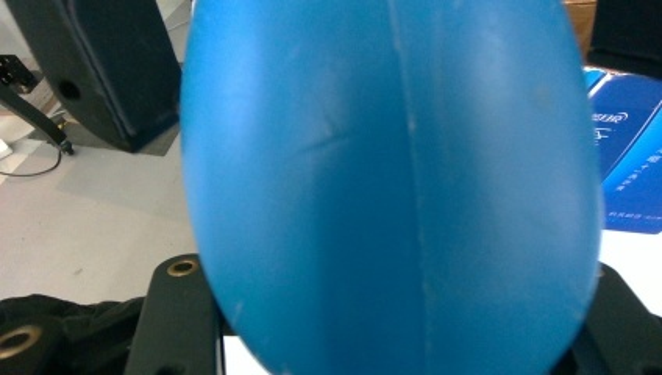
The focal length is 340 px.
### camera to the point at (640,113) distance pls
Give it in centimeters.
22.0 cm

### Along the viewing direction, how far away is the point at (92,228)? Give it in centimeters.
110.9 cm

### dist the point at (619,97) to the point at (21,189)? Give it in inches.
64.4 in

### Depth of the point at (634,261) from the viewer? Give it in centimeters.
29.6 cm

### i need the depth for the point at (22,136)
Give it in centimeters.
138.1 cm

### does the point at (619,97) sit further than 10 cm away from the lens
Yep

